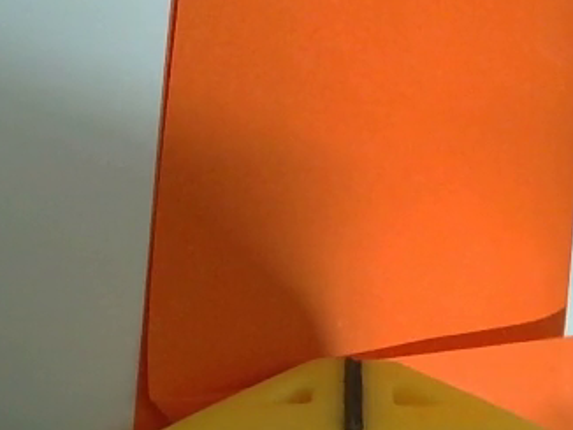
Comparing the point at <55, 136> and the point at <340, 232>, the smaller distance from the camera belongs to the point at <55, 136>.
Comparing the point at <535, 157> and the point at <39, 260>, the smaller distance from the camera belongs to the point at <39, 260>.
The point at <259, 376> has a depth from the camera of 9.2 cm.
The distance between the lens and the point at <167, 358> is 8.3 cm.
